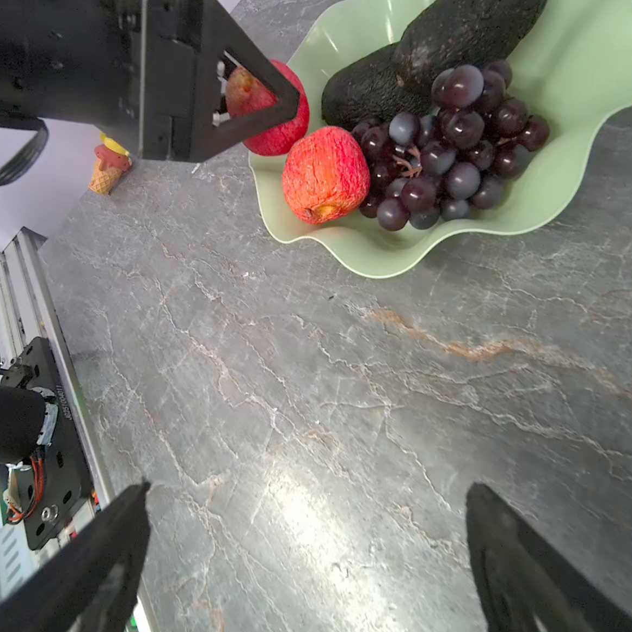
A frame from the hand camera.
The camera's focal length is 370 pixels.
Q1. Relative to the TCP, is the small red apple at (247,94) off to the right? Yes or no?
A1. no

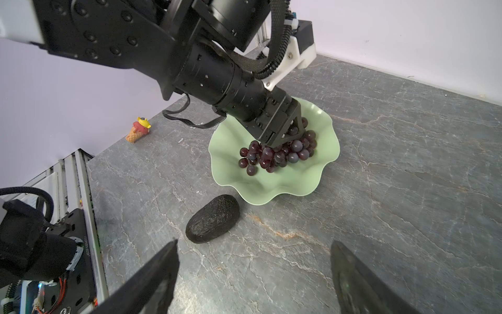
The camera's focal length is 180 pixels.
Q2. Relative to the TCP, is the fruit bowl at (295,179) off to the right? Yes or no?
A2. yes

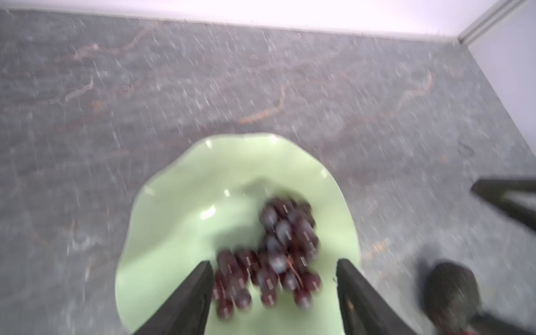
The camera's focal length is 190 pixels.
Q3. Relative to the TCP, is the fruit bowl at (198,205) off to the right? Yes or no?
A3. no

